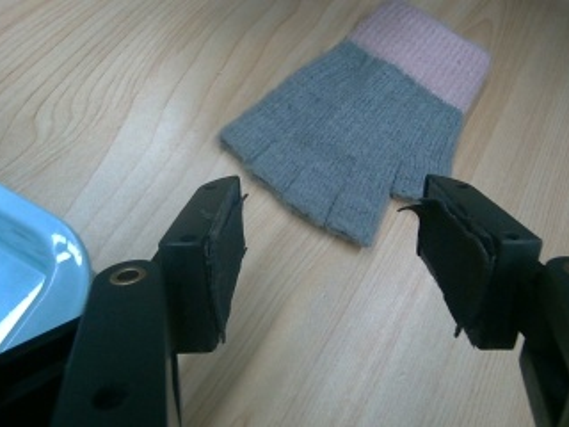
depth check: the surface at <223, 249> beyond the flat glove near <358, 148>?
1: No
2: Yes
1
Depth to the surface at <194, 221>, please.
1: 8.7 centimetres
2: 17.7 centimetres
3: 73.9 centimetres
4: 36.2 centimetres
1
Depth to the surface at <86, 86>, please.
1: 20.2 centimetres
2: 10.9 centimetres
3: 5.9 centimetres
1
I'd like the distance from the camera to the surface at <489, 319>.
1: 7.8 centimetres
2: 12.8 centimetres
1
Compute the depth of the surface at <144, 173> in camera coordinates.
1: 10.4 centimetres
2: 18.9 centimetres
2
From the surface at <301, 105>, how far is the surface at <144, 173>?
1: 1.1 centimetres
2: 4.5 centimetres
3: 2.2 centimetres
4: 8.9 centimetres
4
